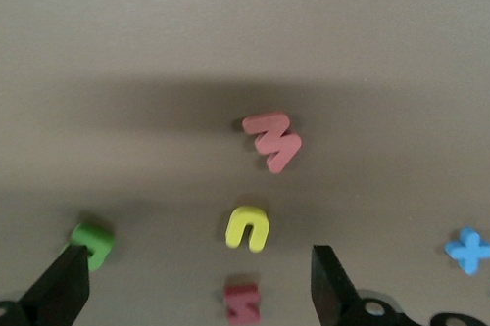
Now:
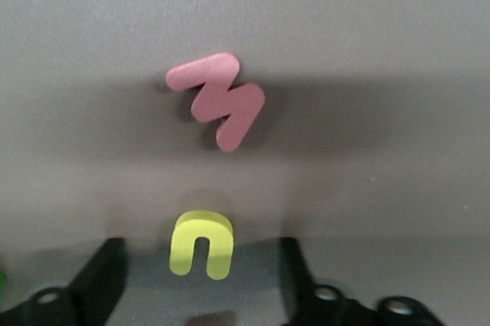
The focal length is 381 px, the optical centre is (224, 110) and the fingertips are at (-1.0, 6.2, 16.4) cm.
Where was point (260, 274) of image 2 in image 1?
[282, 249]
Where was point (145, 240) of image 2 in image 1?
[210, 222]
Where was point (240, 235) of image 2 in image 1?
[274, 222]
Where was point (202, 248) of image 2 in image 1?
[247, 231]
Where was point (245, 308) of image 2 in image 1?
[267, 270]
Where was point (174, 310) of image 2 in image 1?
[222, 269]
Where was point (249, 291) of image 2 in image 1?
[272, 258]
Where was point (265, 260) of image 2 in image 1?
[285, 241]
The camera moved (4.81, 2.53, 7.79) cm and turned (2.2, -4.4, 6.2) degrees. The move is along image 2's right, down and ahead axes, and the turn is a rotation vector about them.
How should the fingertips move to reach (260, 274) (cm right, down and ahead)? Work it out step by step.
Match in image 1: (282, 249)
Lens distortion: small
Without the rotation = (282, 249) rotated by (-2.2, 4.4, -6.2) degrees = (329, 259)
Disparity in x = 329 - 260 = 69 px
Pixels from centre = 329 - 224 = 105 px
Depth = (focal length * move right - pixels from centre * move ahead) / disparity = (381 * 4.81 - 105 * 7.79) / 69 = (1832.61 - 817.95) / 69 = 1014.66 / 69 = 14.7 cm
Right of the camera = (x - centre x) * depth / focal length = (260 - 224) * 14.7 / 381 = 1.4 cm
Down from the camera = (y - centre y) * depth / focal length = (274 - 110) * 14.7 / 381 = 6.3 cm
Offset = (right, down, depth) - fingertips = (1.4, 6.3, 14.7) - (-1.0, 6.2, 16.4) = (2.4, 0.1, -1.7) cm
Between the fingers? maybe
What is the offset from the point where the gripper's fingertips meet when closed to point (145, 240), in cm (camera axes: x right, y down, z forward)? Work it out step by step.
Match in image 1: (210, 222)
Lens distortion: small
Without the rotation = (210, 222) rotated by (-2.2, 4.4, -6.2) degrees = (252, 238)
Disparity in x = 252 - 145 = 107 px
Pixels from centre = 252 - 224 = 28 px
Depth = (focal length * move right - pixels from centre * move ahead) / disparity = (381 * 4.81 - 28 * 7.79) / 107 = (1832.61 - 218.12) / 107 = 1614.49 / 107 = 15.1 cm
Right of the camera = (x - centre x) * depth / focal length = (145 - 224) * 15.1 / 381 = -3.1 cm
Down from the camera = (y - centre y) * depth / focal length = (240 - 110) * 15.1 / 381 = 5.2 cm
Offset = (right, down, depth) - fingertips = (-3.1, 5.2, 15.1) - (-1.0, 6.2, 16.4) = (-2.1, -1.0, -1.3) cm
Between the fingers? maybe
